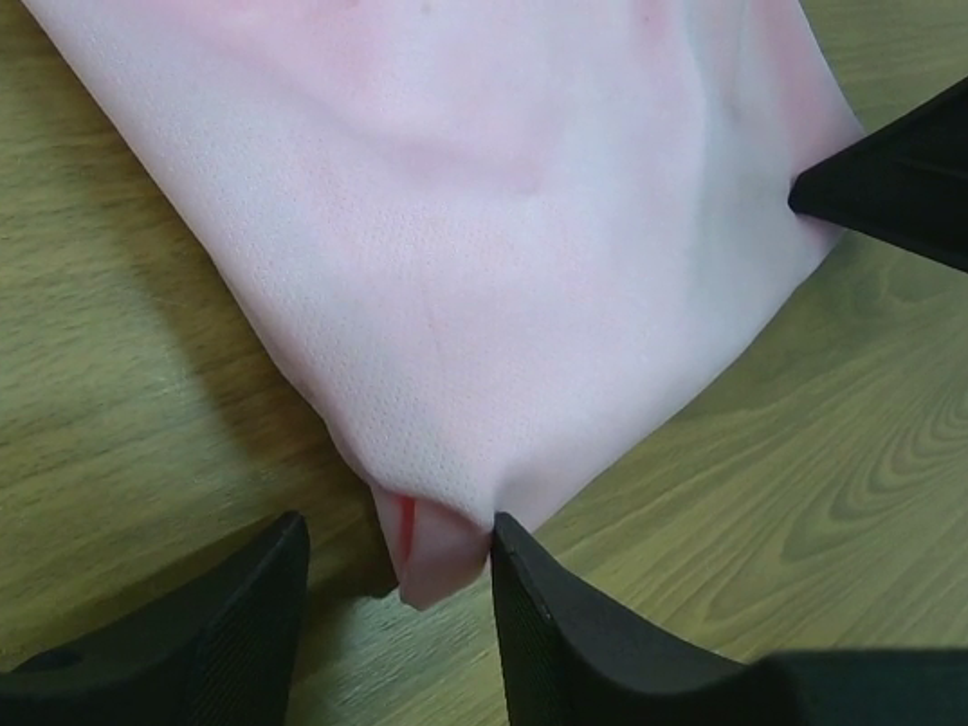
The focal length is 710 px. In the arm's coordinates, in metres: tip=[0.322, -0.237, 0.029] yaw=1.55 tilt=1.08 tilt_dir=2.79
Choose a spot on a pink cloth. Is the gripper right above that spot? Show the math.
Pink cloth: at (498, 224)
Going straight down, the gripper lands at: (388, 529)
Error right in the image ≈ 0.027 m
Error up in the image ≈ 0.074 m
Image right, in the arm's axes = (cos(yaw), sin(yaw)) = (cos(1.55), sin(1.55)) = (0.021, 1.000)
Image up, in the arm's axes = (-sin(yaw), cos(yaw)) = (-1.000, 0.021)
Move = error right × image right + error up × image up = 0.027 × (0.021, 1.000) + 0.074 × (-1.000, 0.021) = (-0.073, 0.029) m
New position = tip + move = (0.322, -0.237) + (-0.073, 0.029) = (0.249, -0.208) m
Distance to move = √((-0.073)² + 0.029²) = 0.079 m
Lined up (within 0.02 m)? 0.079 ≥ 0.02, so no
